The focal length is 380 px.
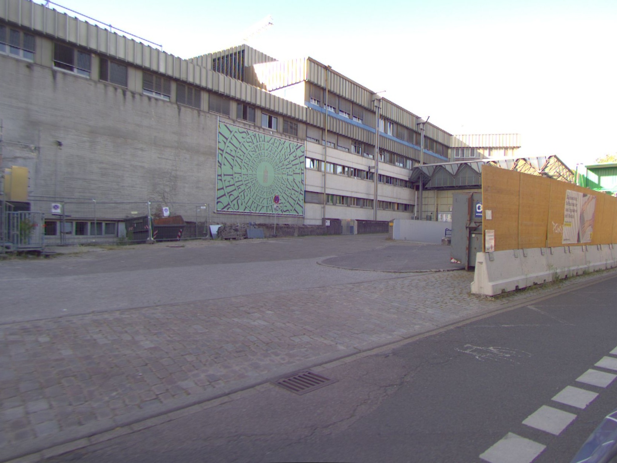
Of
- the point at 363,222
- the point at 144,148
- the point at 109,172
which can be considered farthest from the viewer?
the point at 363,222

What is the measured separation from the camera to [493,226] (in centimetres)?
923

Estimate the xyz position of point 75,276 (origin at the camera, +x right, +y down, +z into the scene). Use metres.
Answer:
(-5.59, 1.03, 9.21)

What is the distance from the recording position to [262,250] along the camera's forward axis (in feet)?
58.5

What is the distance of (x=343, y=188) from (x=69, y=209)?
24.9 m

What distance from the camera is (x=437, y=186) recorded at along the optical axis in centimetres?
5826

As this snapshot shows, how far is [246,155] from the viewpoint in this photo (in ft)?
96.0

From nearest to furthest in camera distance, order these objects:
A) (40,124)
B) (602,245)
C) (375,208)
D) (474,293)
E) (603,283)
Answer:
(474,293) → (603,283) → (602,245) → (40,124) → (375,208)

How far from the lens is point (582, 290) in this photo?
9869 mm

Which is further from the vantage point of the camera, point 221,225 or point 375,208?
point 375,208

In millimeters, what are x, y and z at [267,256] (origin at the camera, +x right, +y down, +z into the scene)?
(-1642, 971, 15548)

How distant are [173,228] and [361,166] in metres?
25.9

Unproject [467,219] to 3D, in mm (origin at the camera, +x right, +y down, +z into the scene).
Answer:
(5496, -393, 13210)

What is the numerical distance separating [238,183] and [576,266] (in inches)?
863

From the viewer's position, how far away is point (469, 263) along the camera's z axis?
1309cm

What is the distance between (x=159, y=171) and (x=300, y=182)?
13085mm

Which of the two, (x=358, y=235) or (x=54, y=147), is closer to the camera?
(x=54, y=147)

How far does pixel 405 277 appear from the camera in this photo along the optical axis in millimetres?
11084

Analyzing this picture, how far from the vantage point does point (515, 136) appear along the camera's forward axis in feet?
194

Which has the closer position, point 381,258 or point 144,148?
point 381,258

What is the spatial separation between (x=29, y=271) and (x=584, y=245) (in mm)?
17372

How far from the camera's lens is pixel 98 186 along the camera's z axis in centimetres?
2145

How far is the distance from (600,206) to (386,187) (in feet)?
103
